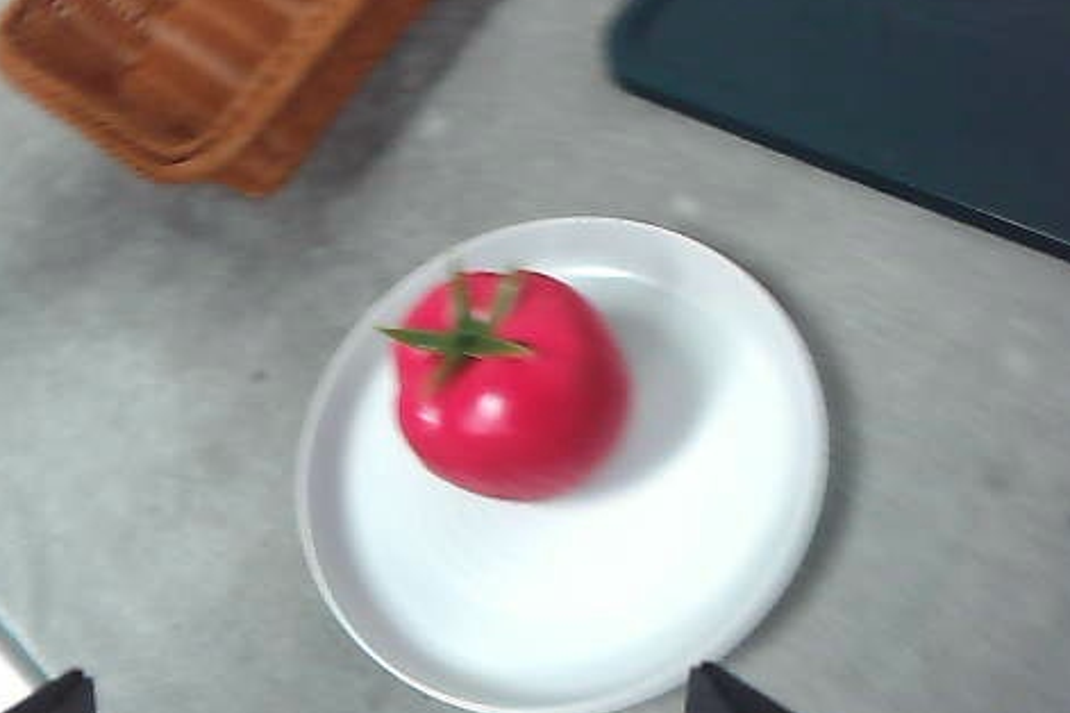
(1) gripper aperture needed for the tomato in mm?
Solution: 74
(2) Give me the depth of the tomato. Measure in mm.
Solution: 316
